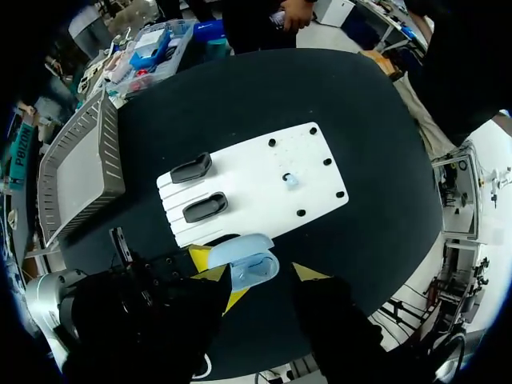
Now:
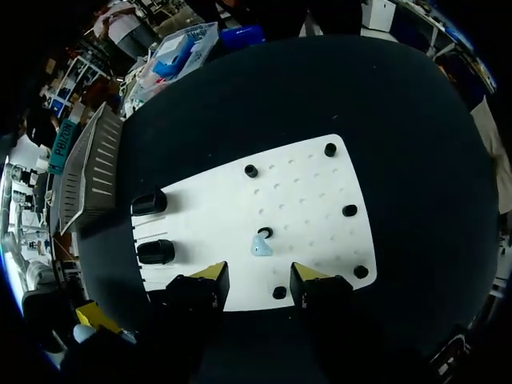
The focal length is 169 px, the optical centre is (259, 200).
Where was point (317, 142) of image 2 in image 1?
[305, 126]
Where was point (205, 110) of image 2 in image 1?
[221, 101]
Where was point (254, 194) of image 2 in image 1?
[275, 156]
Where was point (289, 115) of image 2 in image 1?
[284, 110]
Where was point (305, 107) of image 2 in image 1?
[293, 105]
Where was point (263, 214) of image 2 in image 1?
[282, 167]
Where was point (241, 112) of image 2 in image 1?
[252, 105]
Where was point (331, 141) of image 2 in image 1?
[313, 126]
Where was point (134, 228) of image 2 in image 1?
[163, 200]
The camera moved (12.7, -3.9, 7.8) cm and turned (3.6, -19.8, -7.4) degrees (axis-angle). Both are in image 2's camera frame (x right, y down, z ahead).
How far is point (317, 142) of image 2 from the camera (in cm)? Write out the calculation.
Match in image 1: (305, 126)
Lens distortion: too large to triangulate
Estimated depth ≈ 15.8 cm
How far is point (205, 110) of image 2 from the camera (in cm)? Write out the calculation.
Match in image 1: (221, 101)
Lens distortion: too large to triangulate
Estimated depth ≈ 20.8 cm
